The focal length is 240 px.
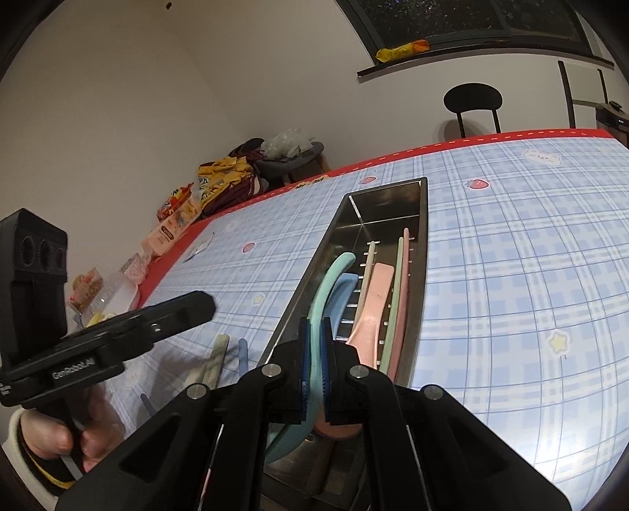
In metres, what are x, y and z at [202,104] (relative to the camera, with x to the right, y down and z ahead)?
(-0.608, -0.864, 1.022)

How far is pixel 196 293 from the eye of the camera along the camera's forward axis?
127 mm

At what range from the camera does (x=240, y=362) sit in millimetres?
207

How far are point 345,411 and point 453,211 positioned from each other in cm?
23.2

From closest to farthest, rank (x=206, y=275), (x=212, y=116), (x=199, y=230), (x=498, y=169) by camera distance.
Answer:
(x=498, y=169) < (x=206, y=275) < (x=199, y=230) < (x=212, y=116)

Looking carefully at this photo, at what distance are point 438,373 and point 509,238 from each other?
0.442ft

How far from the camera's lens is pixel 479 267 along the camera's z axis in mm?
161

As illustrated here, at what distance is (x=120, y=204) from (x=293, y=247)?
83.3 cm

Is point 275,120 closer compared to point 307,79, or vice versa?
point 307,79

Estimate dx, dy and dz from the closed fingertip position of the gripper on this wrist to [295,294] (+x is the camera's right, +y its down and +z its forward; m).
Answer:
(-0.015, -0.012, 0.053)

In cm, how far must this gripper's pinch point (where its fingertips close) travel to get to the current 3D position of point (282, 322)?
4.3

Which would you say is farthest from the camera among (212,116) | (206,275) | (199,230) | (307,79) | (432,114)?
(212,116)

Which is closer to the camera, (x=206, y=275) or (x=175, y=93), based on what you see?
(x=206, y=275)

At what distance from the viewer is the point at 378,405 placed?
6.1 centimetres

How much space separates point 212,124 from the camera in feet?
3.555

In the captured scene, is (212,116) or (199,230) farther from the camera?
(212,116)

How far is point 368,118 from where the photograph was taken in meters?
0.978

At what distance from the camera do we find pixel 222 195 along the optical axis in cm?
84.2

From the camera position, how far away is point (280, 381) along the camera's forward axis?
0.077 meters

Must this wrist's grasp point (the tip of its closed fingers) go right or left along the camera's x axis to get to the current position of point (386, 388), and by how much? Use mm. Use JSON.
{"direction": "right", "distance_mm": 23}

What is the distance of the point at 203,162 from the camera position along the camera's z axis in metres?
1.033

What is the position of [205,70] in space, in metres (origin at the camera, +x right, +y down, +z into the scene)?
(-0.628, -1.118, 0.976)

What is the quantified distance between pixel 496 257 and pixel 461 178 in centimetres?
14.9

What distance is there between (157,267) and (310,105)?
3.260 ft

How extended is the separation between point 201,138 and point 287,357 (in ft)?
4.190

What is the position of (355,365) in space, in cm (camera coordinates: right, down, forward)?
(1.6, 3.9, 8.4)

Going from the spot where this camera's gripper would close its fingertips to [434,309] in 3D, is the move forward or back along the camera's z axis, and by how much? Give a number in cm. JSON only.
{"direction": "forward", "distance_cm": 2.9}
